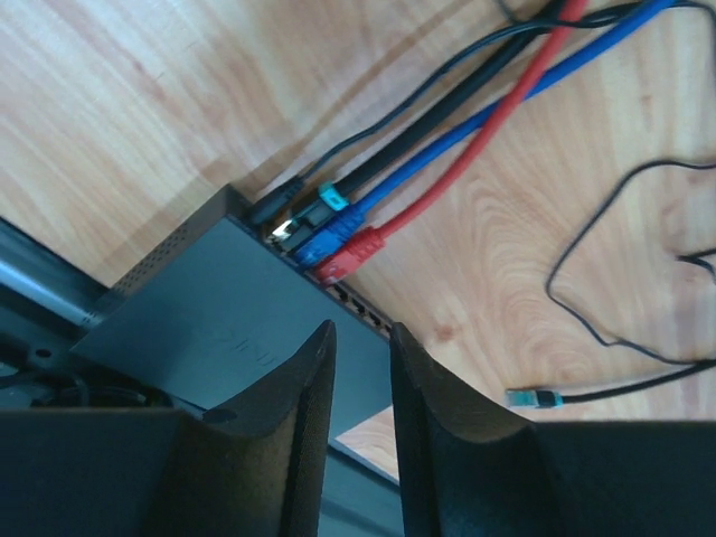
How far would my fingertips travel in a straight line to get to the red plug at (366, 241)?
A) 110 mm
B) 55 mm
B)
